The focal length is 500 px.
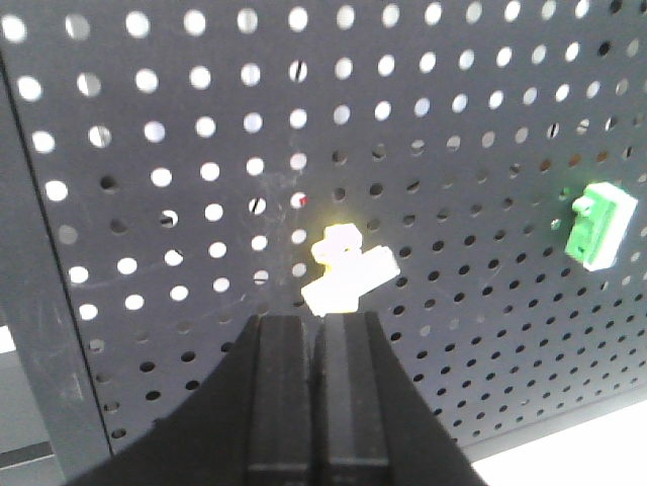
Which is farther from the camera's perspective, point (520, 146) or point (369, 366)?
point (520, 146)

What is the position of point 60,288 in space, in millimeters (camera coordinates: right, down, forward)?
(-88, 23, 174)

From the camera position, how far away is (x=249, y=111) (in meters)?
0.17

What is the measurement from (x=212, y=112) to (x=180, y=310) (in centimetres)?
7.9

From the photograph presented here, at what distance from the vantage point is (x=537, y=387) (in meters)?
0.30

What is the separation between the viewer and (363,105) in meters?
0.18

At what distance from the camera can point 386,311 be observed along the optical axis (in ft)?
0.75

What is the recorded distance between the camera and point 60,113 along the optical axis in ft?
0.49

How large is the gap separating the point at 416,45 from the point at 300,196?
0.224ft

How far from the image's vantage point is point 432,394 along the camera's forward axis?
0.880 ft

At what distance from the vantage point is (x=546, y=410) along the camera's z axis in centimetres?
31.7

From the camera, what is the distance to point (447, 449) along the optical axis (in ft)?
0.23

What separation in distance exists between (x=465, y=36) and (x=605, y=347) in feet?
0.74

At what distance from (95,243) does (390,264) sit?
0.359 ft

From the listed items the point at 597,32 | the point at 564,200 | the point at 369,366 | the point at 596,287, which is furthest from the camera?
the point at 596,287

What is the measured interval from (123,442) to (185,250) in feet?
0.32

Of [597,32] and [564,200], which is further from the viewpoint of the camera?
[564,200]

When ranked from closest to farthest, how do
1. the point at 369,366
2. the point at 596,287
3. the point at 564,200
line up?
the point at 369,366 < the point at 564,200 < the point at 596,287

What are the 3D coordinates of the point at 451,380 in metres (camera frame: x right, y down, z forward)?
(0.075, 0.085, 0.268)

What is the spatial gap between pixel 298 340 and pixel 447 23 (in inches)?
5.22

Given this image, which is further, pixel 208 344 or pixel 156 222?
pixel 208 344

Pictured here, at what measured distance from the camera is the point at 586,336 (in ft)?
0.96

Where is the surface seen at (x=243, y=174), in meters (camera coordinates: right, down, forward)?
(-0.025, -0.017, 0.178)
